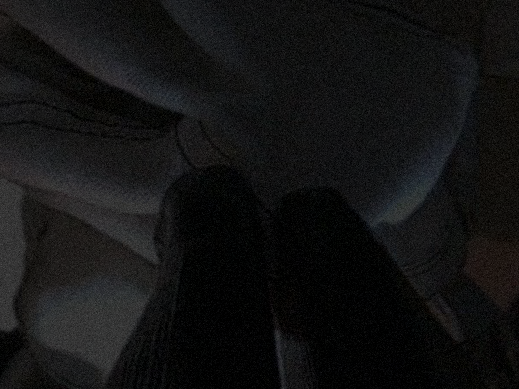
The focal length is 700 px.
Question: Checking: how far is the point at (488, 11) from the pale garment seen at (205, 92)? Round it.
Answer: 60cm

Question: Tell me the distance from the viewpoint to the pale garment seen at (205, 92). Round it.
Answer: 12cm

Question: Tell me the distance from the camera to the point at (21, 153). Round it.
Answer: 14cm

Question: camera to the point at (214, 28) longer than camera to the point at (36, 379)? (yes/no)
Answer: No

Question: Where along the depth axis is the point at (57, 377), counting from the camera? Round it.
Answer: 21cm

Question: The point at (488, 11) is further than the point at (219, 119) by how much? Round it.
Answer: 54cm

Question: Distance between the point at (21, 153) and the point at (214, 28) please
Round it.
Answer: 5cm

